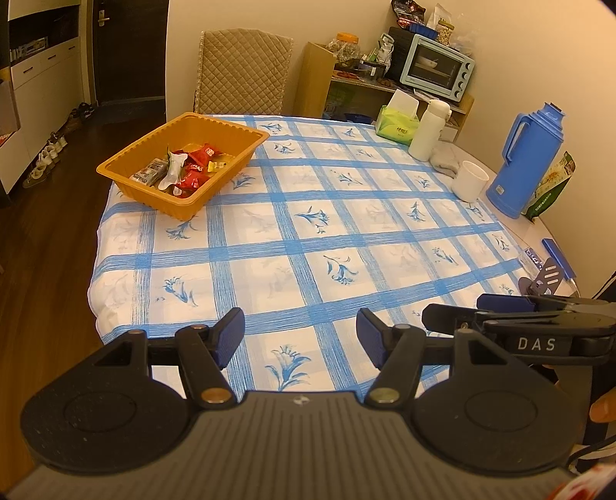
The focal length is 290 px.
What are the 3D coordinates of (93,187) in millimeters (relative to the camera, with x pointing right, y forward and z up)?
(-1350, 1493, 362)

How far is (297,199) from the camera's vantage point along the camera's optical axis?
52.0 cm

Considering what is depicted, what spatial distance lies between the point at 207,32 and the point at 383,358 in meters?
1.365

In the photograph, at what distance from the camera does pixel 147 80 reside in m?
2.358

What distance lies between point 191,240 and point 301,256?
16.7 cm

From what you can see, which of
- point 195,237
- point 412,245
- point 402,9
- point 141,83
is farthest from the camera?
point 141,83

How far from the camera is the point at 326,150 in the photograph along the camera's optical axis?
675 millimetres

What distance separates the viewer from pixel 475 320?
0.469ft

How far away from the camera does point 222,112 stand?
49.22 inches

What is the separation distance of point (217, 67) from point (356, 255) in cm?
114.0

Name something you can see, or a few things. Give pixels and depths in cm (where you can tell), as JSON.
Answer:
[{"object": "blue thermos jug", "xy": [523, 162], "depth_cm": 58.4}, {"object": "white mug", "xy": [469, 180], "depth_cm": 61.4}, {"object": "green tissue pack", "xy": [396, 125], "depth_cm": 78.2}, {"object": "padded chair", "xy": [242, 71], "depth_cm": 114.1}, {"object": "blue-checked cloth", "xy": [308, 239], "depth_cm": 45.5}, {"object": "orange tray", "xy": [127, 175]}]

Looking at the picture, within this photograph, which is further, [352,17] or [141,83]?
[141,83]

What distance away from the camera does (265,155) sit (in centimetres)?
60.8

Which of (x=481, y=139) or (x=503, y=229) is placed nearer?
(x=503, y=229)

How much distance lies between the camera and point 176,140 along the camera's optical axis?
54.9cm

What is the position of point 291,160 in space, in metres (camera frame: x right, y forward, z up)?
(-0.021, 0.610, 0.182)

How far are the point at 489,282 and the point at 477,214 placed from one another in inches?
9.29

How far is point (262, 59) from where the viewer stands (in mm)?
1128
